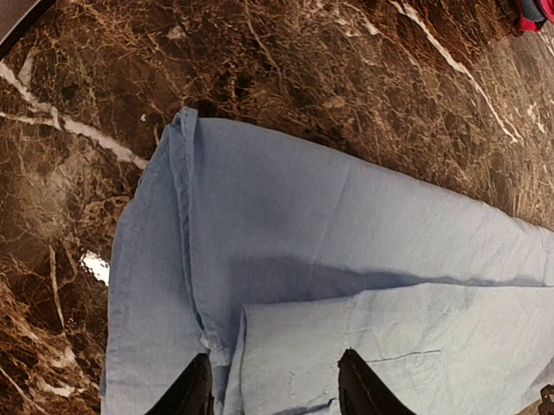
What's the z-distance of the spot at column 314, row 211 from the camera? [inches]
5.2 inches.
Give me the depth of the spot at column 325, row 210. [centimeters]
13.4 centimeters.
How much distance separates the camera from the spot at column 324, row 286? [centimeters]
13.9 centimeters.
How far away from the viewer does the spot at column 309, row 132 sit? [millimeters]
137 millimeters.
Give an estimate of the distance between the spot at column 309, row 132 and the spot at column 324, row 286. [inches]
2.9 inches.
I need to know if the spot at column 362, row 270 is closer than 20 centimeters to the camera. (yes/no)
Yes.
